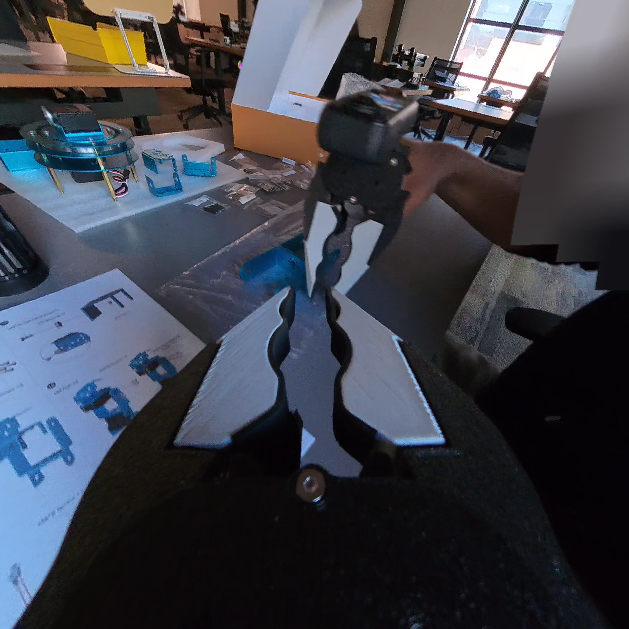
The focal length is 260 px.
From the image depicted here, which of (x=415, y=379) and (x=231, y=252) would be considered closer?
(x=415, y=379)

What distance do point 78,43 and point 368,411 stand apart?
1821 mm

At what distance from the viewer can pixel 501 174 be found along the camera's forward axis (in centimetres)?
29.9

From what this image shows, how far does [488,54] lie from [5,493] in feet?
22.681

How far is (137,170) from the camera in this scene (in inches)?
18.24

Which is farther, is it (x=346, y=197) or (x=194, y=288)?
(x=194, y=288)

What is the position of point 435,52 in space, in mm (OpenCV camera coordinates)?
(2136, -4609, 4643)

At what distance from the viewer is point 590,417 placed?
0.225m

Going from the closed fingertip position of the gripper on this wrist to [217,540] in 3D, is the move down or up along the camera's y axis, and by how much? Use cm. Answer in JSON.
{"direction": "down", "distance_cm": 5.2}

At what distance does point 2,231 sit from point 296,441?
314 millimetres

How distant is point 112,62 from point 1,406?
61.21 inches

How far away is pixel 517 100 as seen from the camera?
306.4 cm

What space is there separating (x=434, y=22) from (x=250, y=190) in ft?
21.424

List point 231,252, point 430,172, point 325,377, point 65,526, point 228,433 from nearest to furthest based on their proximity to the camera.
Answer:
point 228,433, point 65,526, point 325,377, point 430,172, point 231,252

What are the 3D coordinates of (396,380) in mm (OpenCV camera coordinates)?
(25, 20, 79)

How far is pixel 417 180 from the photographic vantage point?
0.920 ft

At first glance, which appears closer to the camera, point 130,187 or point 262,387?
point 262,387

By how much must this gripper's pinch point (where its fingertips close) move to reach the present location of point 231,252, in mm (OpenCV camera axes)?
(-110, -68, 198)

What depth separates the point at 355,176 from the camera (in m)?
0.234

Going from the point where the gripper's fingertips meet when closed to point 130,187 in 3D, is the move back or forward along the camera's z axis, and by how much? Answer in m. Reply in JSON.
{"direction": "forward", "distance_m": 0.270}

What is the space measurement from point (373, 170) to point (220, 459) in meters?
0.241

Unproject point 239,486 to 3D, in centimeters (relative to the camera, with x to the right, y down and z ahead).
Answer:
(-1.5, 3.3, 5.1)

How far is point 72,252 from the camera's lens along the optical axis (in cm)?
30.8

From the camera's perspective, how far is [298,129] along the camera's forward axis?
1.855ft

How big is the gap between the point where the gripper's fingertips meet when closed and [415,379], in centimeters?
8.6

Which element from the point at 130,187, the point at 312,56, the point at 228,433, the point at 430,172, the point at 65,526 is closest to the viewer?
the point at 228,433

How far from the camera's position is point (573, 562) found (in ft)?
0.633
